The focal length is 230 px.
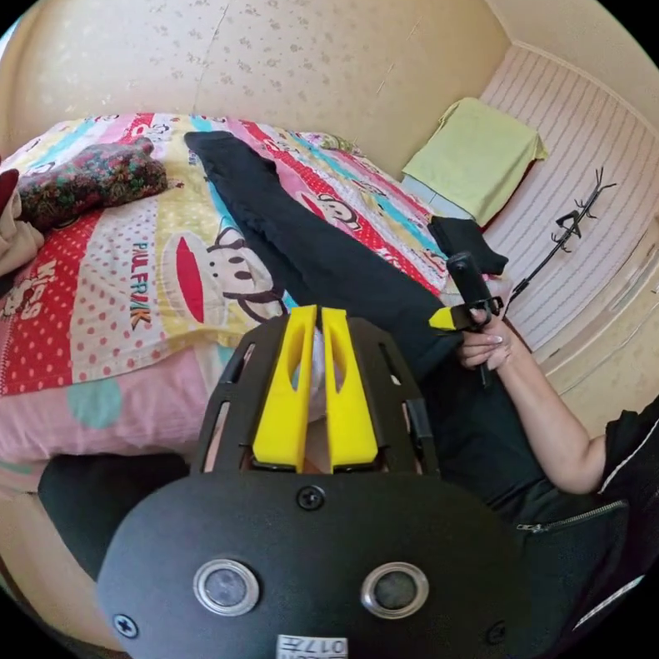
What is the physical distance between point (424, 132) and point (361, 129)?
0.85 meters

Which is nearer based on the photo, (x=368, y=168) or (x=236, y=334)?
(x=236, y=334)

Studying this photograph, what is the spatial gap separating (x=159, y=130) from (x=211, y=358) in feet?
3.77

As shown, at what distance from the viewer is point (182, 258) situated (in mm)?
296

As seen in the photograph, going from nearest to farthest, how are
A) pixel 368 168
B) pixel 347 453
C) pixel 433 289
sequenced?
pixel 347 453 → pixel 433 289 → pixel 368 168

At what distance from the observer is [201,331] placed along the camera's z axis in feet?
0.77

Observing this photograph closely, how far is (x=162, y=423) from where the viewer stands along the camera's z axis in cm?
20.1

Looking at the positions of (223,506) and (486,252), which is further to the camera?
(486,252)

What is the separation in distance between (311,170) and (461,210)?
5.814 feet

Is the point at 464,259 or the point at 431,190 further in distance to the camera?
the point at 431,190

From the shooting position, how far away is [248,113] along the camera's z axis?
111.1 cm

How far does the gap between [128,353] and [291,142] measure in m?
1.48

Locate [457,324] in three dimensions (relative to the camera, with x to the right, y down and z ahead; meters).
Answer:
(0.176, -0.005, 0.296)

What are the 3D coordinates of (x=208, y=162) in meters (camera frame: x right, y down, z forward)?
(-0.315, -0.433, 0.466)

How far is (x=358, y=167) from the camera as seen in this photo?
4.186ft

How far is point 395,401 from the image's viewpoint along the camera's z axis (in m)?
0.08

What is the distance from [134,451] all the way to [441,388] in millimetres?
553

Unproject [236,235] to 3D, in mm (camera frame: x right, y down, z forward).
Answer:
(-163, -164, 369)

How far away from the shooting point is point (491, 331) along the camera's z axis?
0.32 meters

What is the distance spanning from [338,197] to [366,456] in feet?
2.73

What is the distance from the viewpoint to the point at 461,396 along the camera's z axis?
0.43 metres

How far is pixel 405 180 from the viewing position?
2.23 m

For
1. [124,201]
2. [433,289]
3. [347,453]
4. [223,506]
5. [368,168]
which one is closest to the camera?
[223,506]
